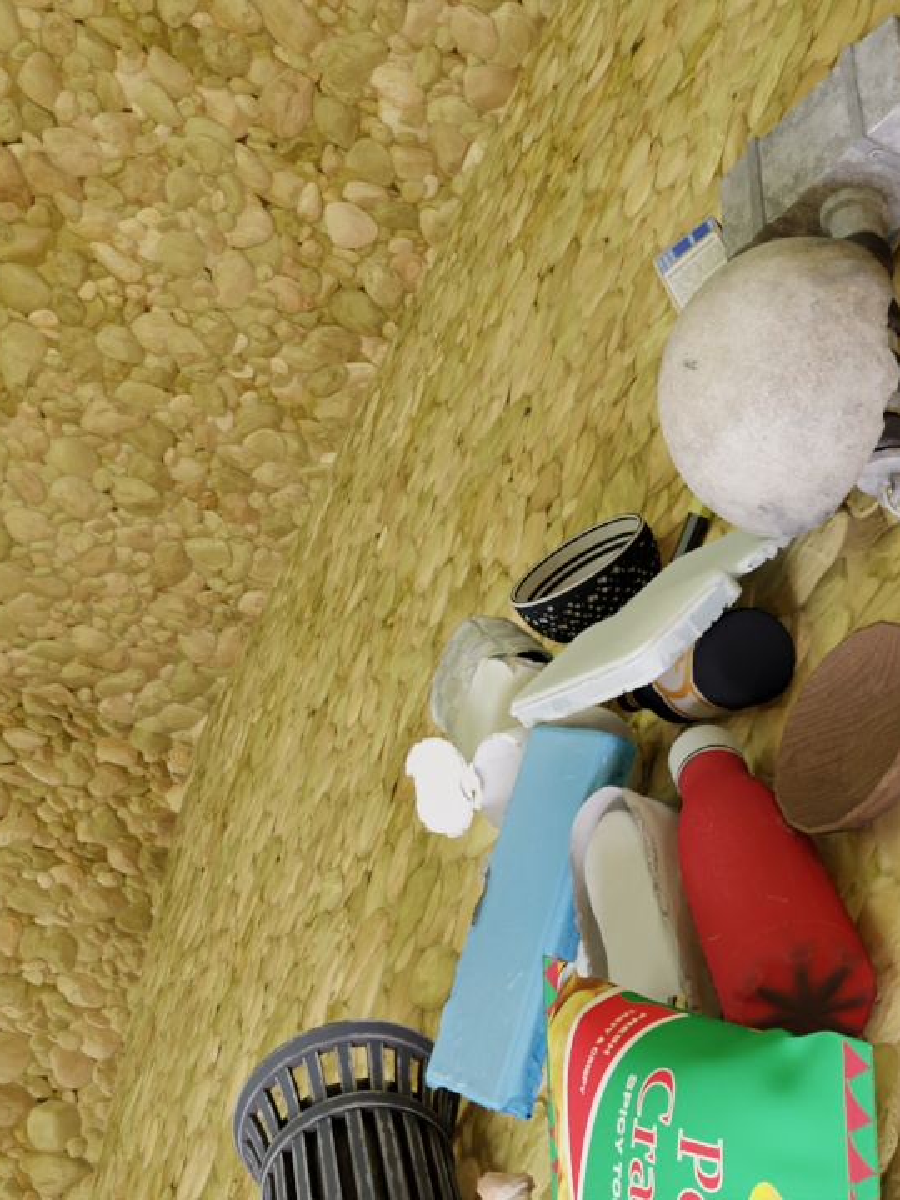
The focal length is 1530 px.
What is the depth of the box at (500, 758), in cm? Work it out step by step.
Edge pixels: (406, 775), (629, 736)
Actual size ≈ 16.0 cm
Size in pixels = √((629 - 406)² + (775 - 736)²) = 226 px
Depth = focal length × actual size / size in pixels = 1530 × 16.0 / 226 = 108.3 cm
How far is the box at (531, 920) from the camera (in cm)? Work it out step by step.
Edge pixels: (581, 726), (477, 1102)
Actual size ≈ 23.9 cm
Size in pixels = √((581 - 477)² + (1102 - 726)²) = 390 px
Depth = focal length × actual size / size in pixels = 1530 × 23.9 / 390 = 93.8 cm
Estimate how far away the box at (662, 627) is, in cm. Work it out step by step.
Edge pixels: (525, 726), (770, 537)
Actual size ≈ 19.8 cm
Size in pixels = √((770 - 525)² + (726 - 537)²) = 309 px
Depth = focal length × actual size / size in pixels = 1530 × 19.8 / 309 = 98.0 cm
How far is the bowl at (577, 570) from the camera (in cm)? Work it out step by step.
Edge pixels: (525, 624), (651, 529)
Actual size ≈ 12.1 cm
Size in pixels = √((651 - 525)² + (624 - 529)²) = 158 px
Depth = focal length × actual size / size in pixels = 1530 × 12.1 / 158 = 117.2 cm
